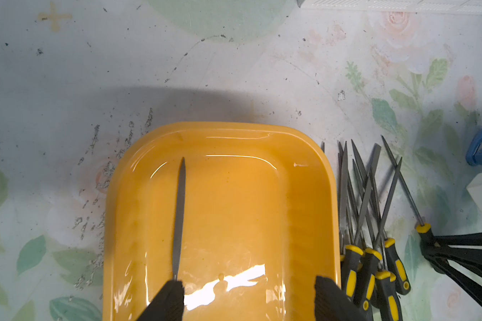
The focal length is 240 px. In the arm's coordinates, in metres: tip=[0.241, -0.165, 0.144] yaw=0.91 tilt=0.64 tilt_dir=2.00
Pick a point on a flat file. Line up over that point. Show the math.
Flat file: pixel (179, 214)
Going straight down, the gripper lands at: (200, 218)
Error right in the picture ≈ -0.018 m
Error up in the picture ≈ 0.005 m
Picture right, in the arm's axes = (cos(yaw), sin(yaw)) = (cos(0.91), sin(0.91)) = (0.614, 0.790)
Picture up, in the arm's axes = (-sin(yaw), cos(yaw)) = (-0.790, 0.614)
Move = error right × picture right + error up × picture up = -0.018 × (0.614, 0.790) + 0.005 × (-0.790, 0.614) = (-0.015, -0.011) m
New position = tip + move = (0.241, -0.165) + (-0.015, -0.011) = (0.226, -0.176) m
Distance to move = √((-0.015)² + (-0.011)²) = 0.019 m
Lined up before the move (within 0.02 m)? 0.019 < 0.02, so yes
